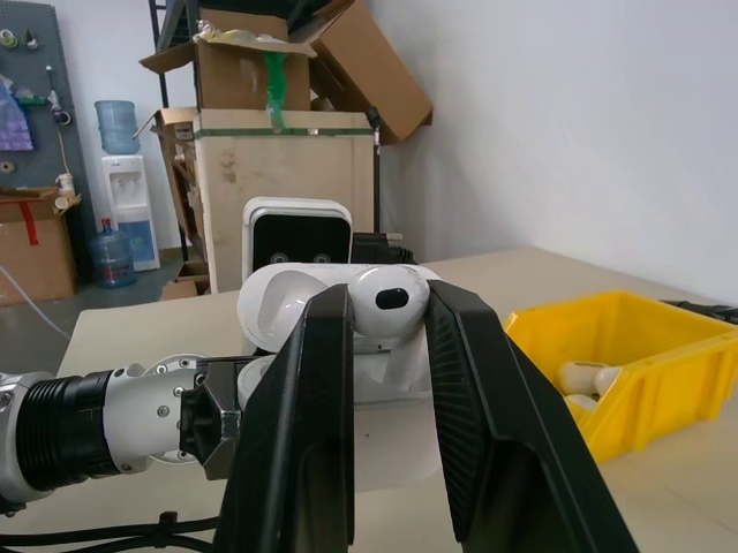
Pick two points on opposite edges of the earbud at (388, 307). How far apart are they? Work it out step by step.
Real span ≈ 1.5 cm
Edges: (388, 265), (388, 338)
Span in pixels = 338 − 265 = 73 px
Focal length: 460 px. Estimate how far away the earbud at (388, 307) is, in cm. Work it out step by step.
Distance = focal length × real span ÷ span in pixels = 460 × 1.5 ÷ 73 = 9.5 cm
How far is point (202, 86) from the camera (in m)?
0.913
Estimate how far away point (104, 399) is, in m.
0.232
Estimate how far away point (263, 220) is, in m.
0.213
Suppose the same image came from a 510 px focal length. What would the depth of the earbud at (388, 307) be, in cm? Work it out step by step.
Distance = focal length × real span ÷ span in pixels = 510 × 1.5 ÷ 73 = 10.5 cm
